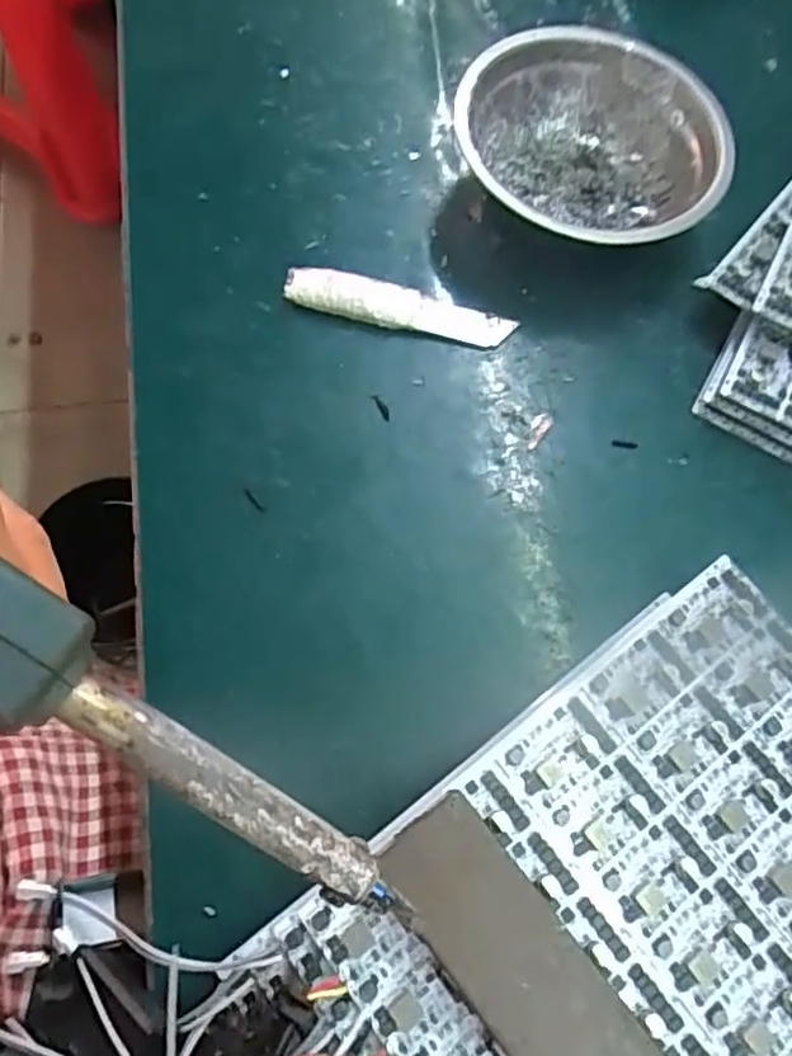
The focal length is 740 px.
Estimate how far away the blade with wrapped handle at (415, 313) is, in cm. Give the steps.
Edge pixels: (285, 280), (509, 337)
Physical size ≈ 10.6 cm
Apparent size = √((509 - 285)² + (337 - 280)²) = 231 px
Depth = focal length × physical size / apparent size = 740 × 10.6 / 231 = 34.0 cm
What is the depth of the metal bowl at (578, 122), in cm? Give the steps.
Edge pixels: (455, 138), (734, 138)
Physical size ≈ 13.5 cm
Apparent size = 734 - 455 = 279 px
Depth = focal length × physical size / apparent size = 740 × 13.5 / 279 = 35.8 cm
